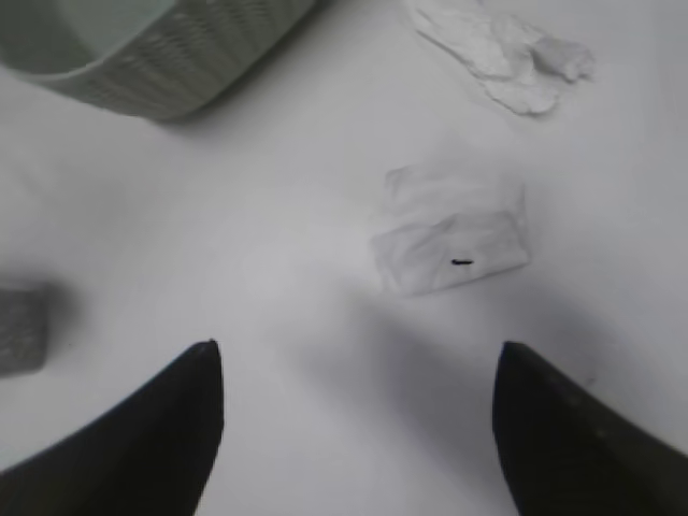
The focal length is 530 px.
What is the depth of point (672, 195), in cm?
23.5
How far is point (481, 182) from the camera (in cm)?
23.8
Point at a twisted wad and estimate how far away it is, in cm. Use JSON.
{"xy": [503, 55], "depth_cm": 24.0}
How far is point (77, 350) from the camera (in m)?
0.234
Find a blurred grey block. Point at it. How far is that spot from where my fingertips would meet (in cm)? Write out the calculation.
Where the fingertips would meet: pixel (356, 385), depth: about 12.0 cm
Blurred grey block: pixel (20, 328), depth: about 22.9 cm
Forward = object depth - fingertip depth = 22.9 - 12.0 = 10.9 cm
Right of the fingertips: about -14.3 cm
Down from the fingertips: about 0.4 cm
Straight-line distance = sqrt(forward^2 + right^2 + down^2) = sqrt(10.9^2 + (-14.3)^2 + 0.4^2) = 18.0 cm
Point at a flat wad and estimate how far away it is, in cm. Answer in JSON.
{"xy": [452, 231], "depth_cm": 23.4}
